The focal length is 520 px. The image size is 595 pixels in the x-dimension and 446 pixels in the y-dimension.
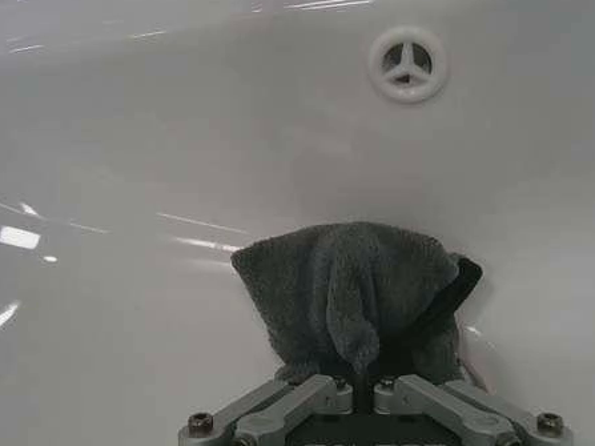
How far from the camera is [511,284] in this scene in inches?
8.35

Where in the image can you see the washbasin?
(112,261)

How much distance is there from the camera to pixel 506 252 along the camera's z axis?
21.1 cm

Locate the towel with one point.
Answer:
[350, 293]

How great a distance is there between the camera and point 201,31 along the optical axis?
217 mm

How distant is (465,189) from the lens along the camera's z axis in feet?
0.690

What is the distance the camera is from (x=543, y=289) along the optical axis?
0.207m
